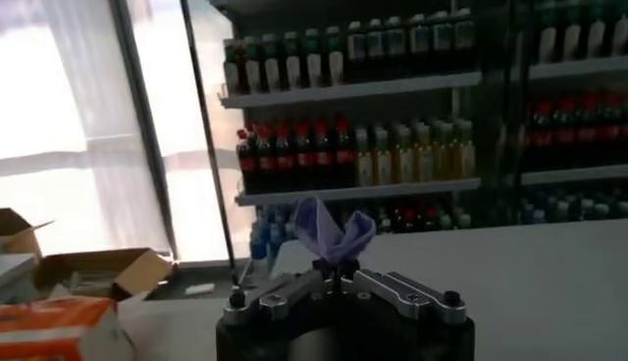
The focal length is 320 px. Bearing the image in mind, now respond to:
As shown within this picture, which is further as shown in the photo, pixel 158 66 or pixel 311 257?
pixel 158 66

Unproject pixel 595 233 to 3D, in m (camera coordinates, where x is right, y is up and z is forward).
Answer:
(0.510, -0.094, 0.580)

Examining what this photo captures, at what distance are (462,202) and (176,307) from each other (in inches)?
43.93

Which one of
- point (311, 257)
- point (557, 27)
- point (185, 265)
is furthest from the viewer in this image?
point (185, 265)

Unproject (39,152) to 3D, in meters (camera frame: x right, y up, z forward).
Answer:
(-1.645, 0.176, 1.902)

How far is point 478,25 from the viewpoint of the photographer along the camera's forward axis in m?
1.046

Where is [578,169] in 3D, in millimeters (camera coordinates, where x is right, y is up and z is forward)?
(913, 45, 1103)

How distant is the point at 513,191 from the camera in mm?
1032

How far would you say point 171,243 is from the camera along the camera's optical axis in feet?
6.621

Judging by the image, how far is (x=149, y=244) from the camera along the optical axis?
2045 millimetres

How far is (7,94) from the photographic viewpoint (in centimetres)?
181.8

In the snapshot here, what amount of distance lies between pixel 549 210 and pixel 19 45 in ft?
8.801

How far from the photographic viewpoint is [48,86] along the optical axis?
1.791 meters

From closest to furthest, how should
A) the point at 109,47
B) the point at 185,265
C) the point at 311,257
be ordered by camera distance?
1. the point at 311,257
2. the point at 109,47
3. the point at 185,265

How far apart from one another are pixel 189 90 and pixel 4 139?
119.8 centimetres

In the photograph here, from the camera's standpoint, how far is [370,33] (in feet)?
3.527

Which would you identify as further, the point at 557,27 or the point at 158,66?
the point at 158,66

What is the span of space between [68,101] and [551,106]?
7.677ft

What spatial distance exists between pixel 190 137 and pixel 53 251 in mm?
1265

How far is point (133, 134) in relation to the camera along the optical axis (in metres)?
1.846

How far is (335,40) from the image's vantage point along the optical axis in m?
1.092

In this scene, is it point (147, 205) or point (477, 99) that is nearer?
point (477, 99)

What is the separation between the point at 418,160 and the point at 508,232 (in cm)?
55.8
